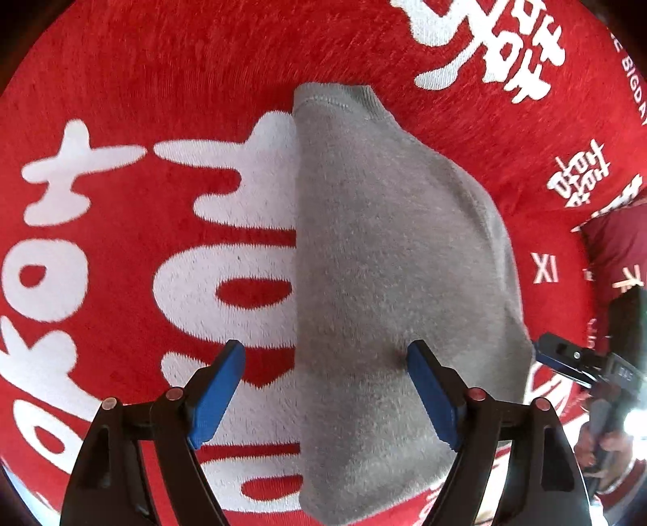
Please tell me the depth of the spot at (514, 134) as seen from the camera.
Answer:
Roughly 26.8 cm
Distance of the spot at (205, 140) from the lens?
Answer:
Roughly 23.8 cm
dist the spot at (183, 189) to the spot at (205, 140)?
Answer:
Roughly 7.0 cm
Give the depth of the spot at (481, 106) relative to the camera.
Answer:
Roughly 23.7 cm
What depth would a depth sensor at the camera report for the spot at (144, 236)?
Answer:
Roughly 20.1 cm
